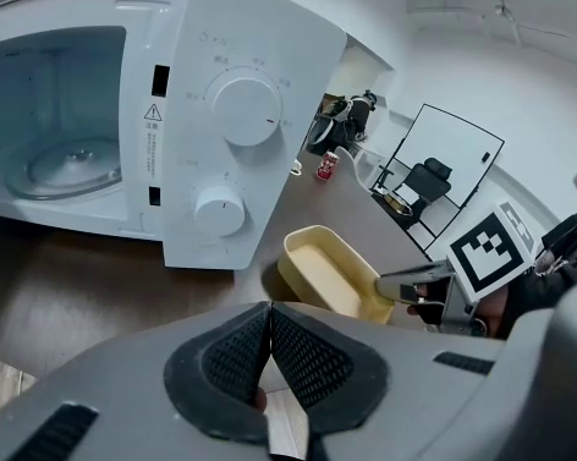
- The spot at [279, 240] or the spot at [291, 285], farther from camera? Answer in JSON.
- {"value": "spot at [279, 240]"}
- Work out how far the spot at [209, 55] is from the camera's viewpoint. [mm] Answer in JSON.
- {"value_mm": 67}
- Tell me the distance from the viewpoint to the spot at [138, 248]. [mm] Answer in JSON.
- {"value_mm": 185}
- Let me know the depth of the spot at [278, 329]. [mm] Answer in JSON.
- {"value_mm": 98}
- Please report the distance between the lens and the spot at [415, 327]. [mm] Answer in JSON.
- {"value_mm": 292}
